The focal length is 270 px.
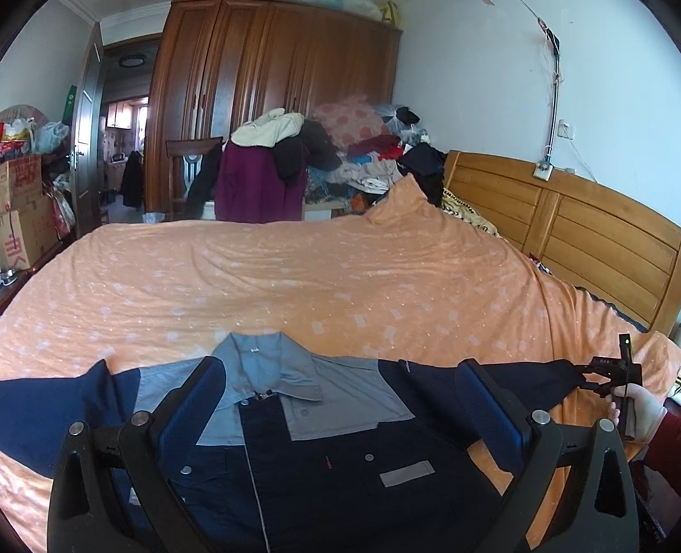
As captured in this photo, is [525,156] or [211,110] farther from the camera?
[211,110]

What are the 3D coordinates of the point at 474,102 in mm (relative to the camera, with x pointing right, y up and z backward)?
(787, 1030, -1228)

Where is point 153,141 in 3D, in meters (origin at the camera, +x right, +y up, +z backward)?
(-1.249, 0.913, -1.339)

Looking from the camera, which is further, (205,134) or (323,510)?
(205,134)

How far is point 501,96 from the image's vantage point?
1.050 m

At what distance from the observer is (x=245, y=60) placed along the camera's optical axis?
1.369m

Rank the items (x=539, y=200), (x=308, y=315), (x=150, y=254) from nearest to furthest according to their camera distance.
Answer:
1. (x=308, y=315)
2. (x=150, y=254)
3. (x=539, y=200)

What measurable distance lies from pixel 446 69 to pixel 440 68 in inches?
2.66

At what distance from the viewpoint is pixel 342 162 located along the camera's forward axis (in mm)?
1544

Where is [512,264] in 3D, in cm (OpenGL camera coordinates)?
(57.6, 4.4, -78.1)

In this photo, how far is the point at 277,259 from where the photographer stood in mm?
852

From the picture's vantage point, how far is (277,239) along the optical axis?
100.8 cm

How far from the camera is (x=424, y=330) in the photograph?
23.20 inches

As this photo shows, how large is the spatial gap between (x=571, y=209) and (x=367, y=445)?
3.737ft

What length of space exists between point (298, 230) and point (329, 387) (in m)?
0.823

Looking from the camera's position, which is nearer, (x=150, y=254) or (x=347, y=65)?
(x=150, y=254)

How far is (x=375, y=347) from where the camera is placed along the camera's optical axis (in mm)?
531

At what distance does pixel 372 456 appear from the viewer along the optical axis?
29.9cm

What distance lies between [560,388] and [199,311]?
803mm

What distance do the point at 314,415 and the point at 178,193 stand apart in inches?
73.21

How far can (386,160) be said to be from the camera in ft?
4.852

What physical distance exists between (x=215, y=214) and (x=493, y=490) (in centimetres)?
159.4

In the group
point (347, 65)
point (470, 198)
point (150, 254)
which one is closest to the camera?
point (150, 254)
